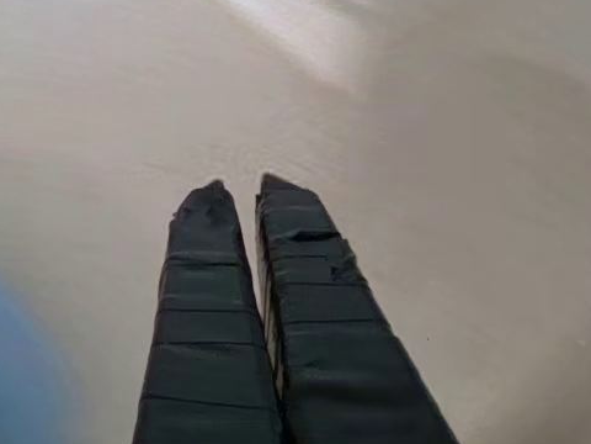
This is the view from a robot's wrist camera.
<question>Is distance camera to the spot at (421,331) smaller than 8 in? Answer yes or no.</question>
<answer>No.</answer>
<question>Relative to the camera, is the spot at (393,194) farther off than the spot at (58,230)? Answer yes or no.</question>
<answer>Yes.</answer>
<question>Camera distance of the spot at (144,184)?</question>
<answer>14.6 in.</answer>
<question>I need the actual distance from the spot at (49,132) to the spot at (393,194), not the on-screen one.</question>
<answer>I'd say 6.7 in.</answer>
